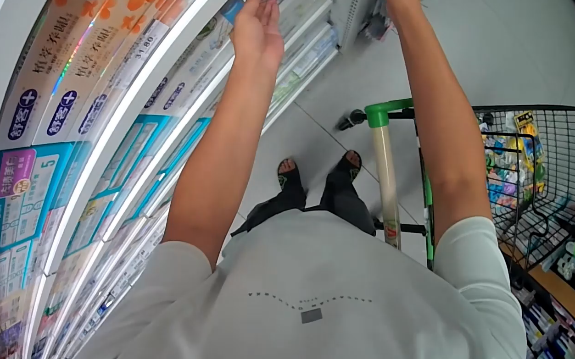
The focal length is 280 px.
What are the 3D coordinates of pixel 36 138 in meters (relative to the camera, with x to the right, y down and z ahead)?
(-0.284, -0.044, 0.222)

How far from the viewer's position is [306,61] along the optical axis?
96.8cm

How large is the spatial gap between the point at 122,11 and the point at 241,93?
170mm

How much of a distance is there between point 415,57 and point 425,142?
0.345ft

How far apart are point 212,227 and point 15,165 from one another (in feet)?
0.86

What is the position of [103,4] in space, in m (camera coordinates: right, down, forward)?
(-0.165, -0.161, 0.179)

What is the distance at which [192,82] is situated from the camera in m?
0.47

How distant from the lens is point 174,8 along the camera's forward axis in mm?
267

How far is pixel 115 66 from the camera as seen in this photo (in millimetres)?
262

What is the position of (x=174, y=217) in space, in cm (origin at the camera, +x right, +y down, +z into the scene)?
(-13.3, 4.7, 31.4)

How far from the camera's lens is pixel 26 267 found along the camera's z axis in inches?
13.87

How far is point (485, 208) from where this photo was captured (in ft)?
0.86

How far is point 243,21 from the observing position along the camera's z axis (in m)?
0.31

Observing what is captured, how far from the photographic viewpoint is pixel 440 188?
30.7 cm

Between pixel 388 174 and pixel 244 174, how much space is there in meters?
0.20

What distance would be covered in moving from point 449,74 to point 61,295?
111.7cm

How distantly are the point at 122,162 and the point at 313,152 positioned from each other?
943 mm

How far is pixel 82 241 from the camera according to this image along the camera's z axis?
538 millimetres
